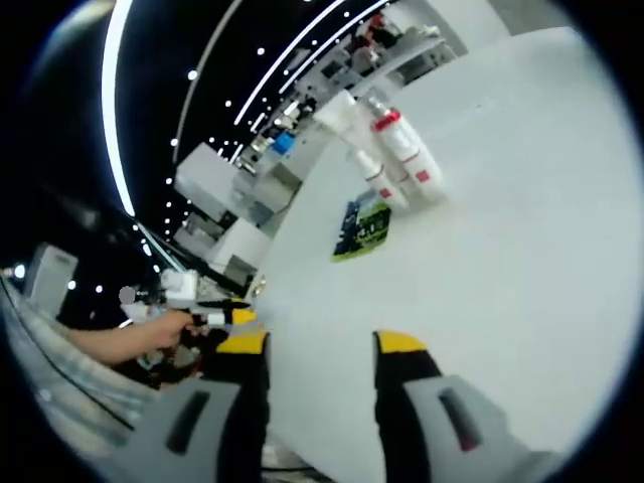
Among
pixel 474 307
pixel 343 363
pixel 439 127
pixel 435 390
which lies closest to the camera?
pixel 435 390

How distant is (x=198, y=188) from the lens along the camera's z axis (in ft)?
12.636

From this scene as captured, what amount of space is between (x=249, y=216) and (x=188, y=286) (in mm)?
4125

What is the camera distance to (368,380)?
0.579ft

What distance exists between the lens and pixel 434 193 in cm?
23.6

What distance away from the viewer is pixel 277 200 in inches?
141.23

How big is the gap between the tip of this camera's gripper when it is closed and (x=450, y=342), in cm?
10.7

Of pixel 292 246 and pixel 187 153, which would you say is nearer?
pixel 292 246

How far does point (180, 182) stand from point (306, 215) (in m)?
4.640

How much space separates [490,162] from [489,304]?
0.192 meters

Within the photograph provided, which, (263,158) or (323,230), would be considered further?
(263,158)

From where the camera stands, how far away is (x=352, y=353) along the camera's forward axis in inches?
8.46

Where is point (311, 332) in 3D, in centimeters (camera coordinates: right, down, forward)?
(-1.6, 13.7, 29.0)

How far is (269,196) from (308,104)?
2774mm

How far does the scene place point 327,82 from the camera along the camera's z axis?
12.948 ft

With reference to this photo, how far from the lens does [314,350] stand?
26.2cm

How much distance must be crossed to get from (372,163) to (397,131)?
0.054 meters

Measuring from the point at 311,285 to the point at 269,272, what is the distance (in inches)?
9.36

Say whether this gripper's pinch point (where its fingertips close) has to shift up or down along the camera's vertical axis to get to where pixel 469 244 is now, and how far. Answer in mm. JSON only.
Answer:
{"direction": "up", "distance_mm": 51}

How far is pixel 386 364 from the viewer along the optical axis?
74 mm

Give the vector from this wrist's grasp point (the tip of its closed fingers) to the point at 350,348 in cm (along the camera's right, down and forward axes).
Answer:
(2.2, 7.2, 9.4)

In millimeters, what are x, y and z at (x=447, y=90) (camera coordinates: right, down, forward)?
(354, -425, 402)

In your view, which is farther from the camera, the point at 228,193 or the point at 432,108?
the point at 228,193

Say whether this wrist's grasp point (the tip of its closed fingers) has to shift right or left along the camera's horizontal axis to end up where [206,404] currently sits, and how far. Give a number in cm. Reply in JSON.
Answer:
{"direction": "left", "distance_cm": 4.7}

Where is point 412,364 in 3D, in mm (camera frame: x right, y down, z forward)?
(37, 51, 70)

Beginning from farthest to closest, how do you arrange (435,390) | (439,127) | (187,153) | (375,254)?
(187,153) → (439,127) → (375,254) → (435,390)

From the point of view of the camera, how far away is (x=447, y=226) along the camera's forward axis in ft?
0.712
